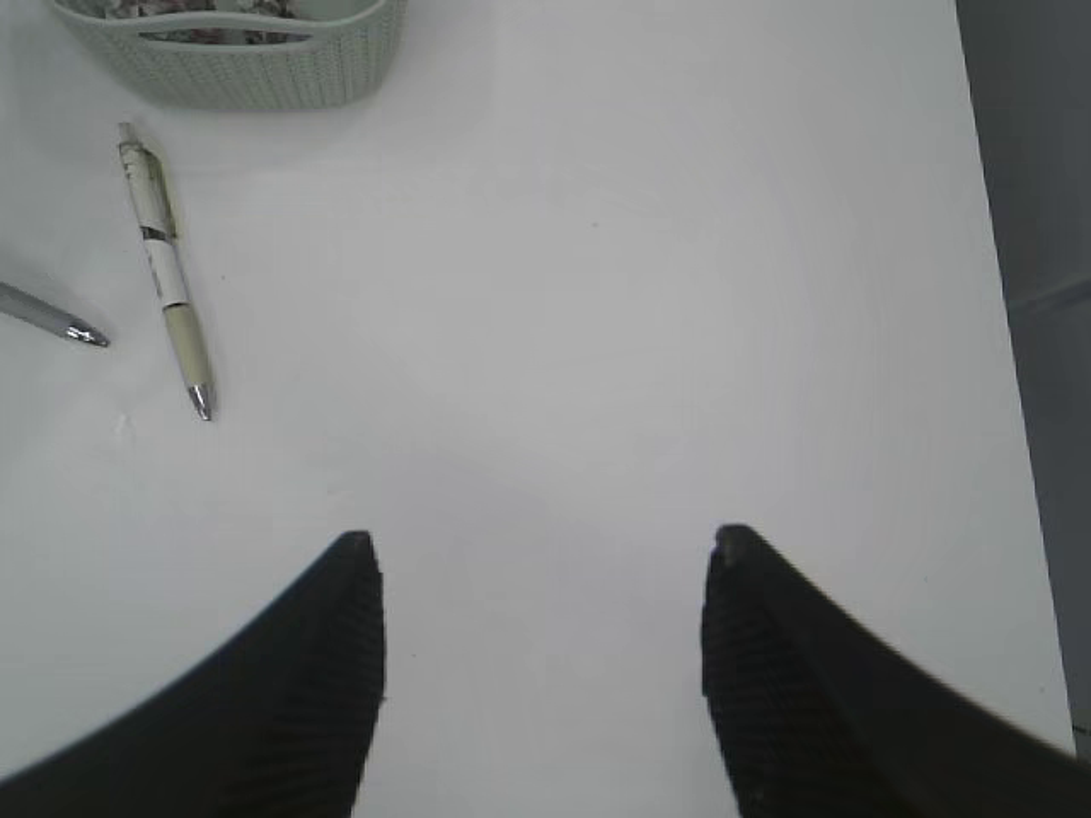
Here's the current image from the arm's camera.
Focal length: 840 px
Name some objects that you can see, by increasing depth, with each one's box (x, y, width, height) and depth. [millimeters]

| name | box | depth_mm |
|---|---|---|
| gray-green plastic basket | [48, 0, 358, 111] | 367 |
| gray pen | [0, 283, 109, 65] | 377 |
| white pen | [119, 123, 96, 298] | 396 |

